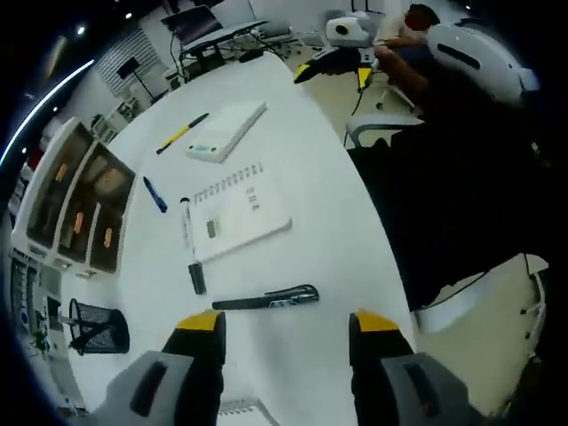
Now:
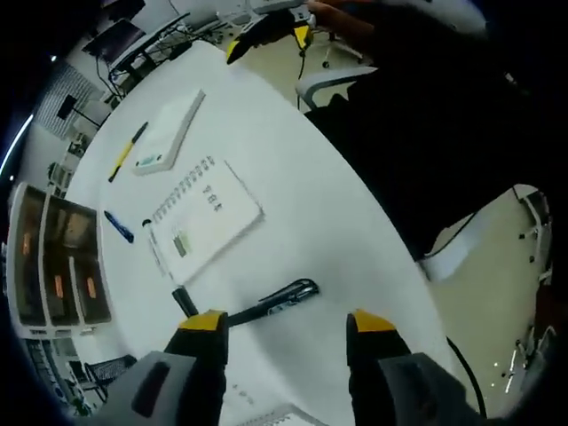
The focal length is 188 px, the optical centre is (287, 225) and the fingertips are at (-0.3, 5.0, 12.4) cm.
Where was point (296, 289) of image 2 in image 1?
[300, 292]
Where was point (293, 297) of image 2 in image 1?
[295, 298]
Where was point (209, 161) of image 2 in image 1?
[259, 168]
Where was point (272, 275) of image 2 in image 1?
[284, 275]
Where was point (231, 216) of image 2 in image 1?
[263, 218]
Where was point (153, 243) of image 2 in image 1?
[186, 219]
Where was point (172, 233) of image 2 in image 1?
[207, 216]
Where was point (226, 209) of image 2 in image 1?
[261, 212]
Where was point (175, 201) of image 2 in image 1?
[218, 190]
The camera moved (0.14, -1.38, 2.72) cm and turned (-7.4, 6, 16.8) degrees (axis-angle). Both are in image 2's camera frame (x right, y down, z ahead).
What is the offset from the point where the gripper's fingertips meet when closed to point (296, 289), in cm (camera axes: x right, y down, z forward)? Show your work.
Same point in image 1: (300, 292)
Lens distortion: small
With the camera's turn undone = (300, 292) rotated by (7.4, -6, -16.8) degrees = (295, 262)
Disparity in y = 262 − 289 = -27 px
Pixels from centre = 262 − 225 = 37 px
Depth = (focal length × move down − pixels from centre × move ahead) ÷ disparity = (188 × (-1.38) − 37 × 2.72) ÷ (-27) = (-259.44 − 100.64) ÷ (-27) = -360.08 ÷ (-27) = 13.3 cm
Right of the camera ≈ 0.7 cm
Down from the camera ≈ 4.7 cm
Offset = (right, down, depth) − fingertips = (0.7, 4.7, 13.3) − (-0.3, 5.0, 12.4) = (1.0, -0.3, 0.9) cm
Between the fingers? maybe
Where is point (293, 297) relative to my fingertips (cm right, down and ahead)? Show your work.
Same point in image 1: (295, 298)
Lens distortion: small
With the camera's turn undone = (295, 298) rotated by (7.4, -6, -16.8) degrees = (292, 269)
Disparity in y = 269 − 297 = -28 px
Pixels from centre = 269 − 225 = 44 px
Depth = (focal length × move down − pixels from centre × move ahead) ÷ disparity = (188 × (-1.38) − 44 × 2.72) ÷ (-28) = (-259.44 − 119.68) ÷ (-28) = -379.12 ÷ (-28) = 13.5 cm
Right of the camera ≈ 0.4 cm
Down from the camera ≈ 5.4 cm
Offset = (right, down, depth) − fingertips = (0.4, 5.4, 13.5) − (-0.3, 5.0, 12.4) = (0.7, 0.4, 1.1) cm
Between the fingers? maybe
